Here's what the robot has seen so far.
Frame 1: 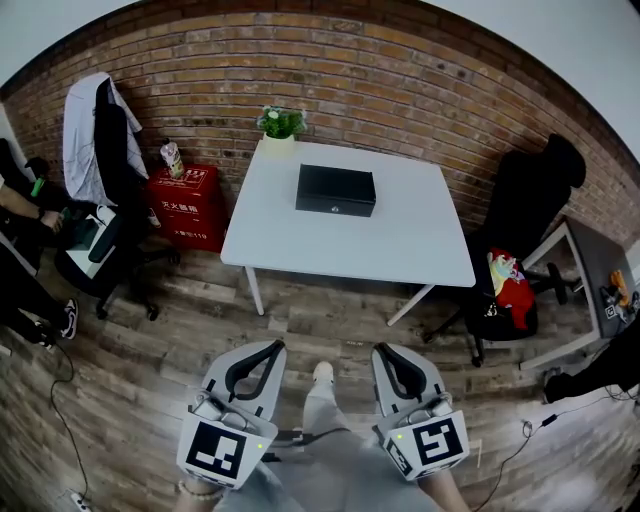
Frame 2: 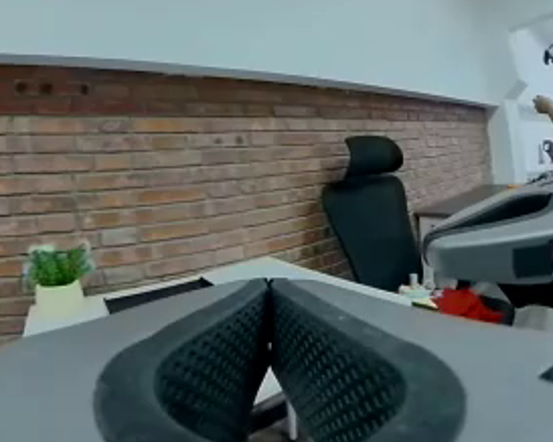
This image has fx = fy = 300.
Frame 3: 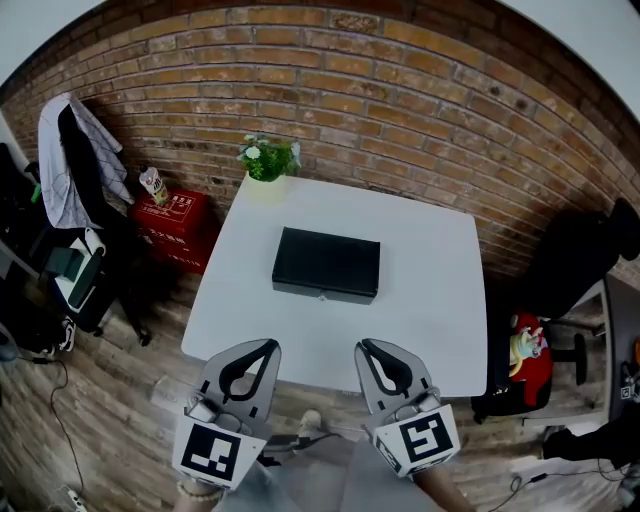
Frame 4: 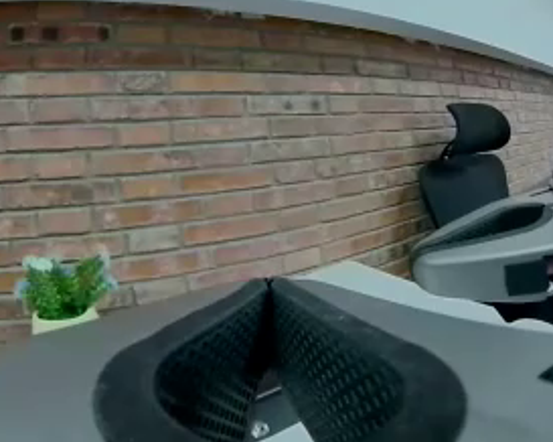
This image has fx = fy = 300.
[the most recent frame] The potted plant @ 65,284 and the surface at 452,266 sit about 23.4 inches from each other.
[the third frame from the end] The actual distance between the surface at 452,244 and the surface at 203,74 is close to 38.6 inches.
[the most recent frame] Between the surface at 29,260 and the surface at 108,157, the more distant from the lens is the surface at 108,157.
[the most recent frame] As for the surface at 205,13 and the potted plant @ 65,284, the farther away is the surface at 205,13.
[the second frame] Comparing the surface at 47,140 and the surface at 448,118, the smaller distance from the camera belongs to the surface at 47,140.
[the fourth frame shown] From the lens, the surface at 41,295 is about 18.7 inches away.
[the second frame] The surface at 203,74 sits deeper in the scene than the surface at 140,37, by 7.5 inches.
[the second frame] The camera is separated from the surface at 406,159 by 68.3 inches.
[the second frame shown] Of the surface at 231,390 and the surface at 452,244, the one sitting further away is the surface at 452,244.
